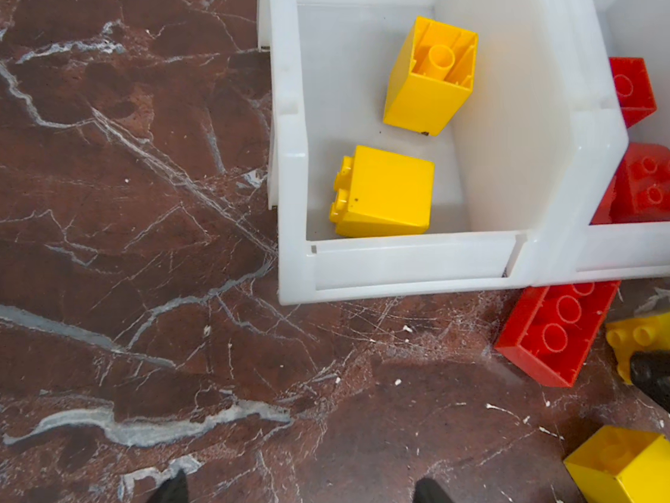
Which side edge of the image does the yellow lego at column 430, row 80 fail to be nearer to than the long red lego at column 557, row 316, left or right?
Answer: right
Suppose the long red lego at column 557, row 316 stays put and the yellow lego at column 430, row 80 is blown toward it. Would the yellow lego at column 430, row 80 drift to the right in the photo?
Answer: yes
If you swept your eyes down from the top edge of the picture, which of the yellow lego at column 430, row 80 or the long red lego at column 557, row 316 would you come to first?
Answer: the yellow lego
